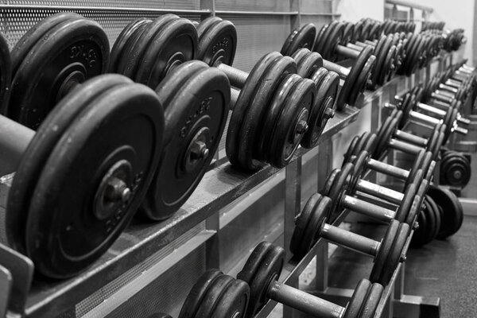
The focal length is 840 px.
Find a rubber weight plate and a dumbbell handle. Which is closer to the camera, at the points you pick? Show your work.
Rubber weight plate: pixel (94, 179), depth ~ 99.4 cm
Dumbbell handle: pixel (350, 240), depth ~ 180.1 cm
Compare the depths: 99.4 < 180.1
Closer to the camera: rubber weight plate
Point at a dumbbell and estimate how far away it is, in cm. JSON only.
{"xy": [184, 100], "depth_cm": 110.9}
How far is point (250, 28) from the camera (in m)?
2.186
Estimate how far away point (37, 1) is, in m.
1.347
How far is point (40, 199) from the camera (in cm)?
95.0
